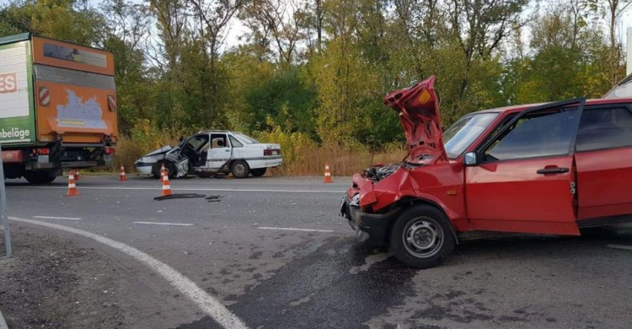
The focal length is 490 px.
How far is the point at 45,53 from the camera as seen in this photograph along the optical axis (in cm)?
1414

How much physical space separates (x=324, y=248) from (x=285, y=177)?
1154 cm

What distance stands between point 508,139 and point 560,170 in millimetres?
631

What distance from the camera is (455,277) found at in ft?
16.2

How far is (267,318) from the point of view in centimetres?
410

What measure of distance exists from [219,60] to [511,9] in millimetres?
15020

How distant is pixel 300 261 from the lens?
5805mm

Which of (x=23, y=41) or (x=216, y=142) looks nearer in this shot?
(x=23, y=41)

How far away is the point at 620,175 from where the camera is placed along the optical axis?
16.9ft

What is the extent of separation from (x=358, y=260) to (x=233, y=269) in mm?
1454

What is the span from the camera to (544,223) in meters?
5.04

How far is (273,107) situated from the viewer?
35.3m

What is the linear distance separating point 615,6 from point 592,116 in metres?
12.3

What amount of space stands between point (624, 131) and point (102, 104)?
49.3ft

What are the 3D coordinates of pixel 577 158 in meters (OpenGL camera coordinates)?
(2.75, 0.07, -5.11)

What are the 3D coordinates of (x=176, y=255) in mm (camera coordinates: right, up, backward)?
(-1824, -1185, -6363)

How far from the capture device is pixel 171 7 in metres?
29.0

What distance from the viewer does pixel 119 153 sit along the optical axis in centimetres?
2280

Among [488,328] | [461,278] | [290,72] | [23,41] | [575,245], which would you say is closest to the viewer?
[488,328]

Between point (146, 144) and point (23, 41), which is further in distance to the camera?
point (146, 144)

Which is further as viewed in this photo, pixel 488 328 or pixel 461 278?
pixel 461 278

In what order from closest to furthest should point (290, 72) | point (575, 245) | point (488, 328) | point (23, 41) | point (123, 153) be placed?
point (488, 328), point (575, 245), point (23, 41), point (123, 153), point (290, 72)

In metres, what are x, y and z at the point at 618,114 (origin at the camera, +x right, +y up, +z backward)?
(3.37, 0.56, -5.43)
